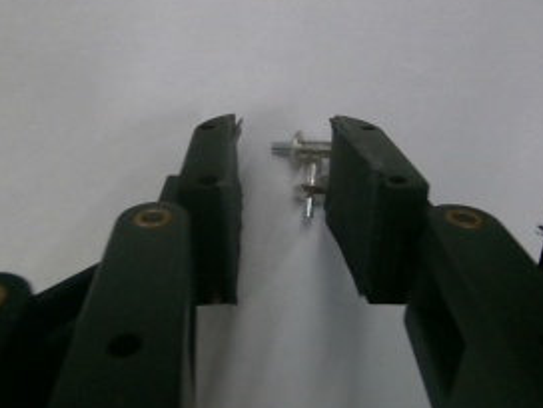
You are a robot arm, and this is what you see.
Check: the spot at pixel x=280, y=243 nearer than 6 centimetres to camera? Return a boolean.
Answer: False
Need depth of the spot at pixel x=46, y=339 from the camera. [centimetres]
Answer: Maybe 6.3 centimetres.
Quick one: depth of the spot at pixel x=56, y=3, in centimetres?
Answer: Around 11.6 centimetres.
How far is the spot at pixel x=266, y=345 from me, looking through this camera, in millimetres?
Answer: The camera is 115 millimetres from the spot at pixel x=266, y=345.
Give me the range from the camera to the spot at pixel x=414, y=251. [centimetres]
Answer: It's roughly 8.2 centimetres from the lens.
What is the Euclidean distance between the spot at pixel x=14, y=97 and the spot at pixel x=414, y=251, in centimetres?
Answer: roughly 10.5 centimetres
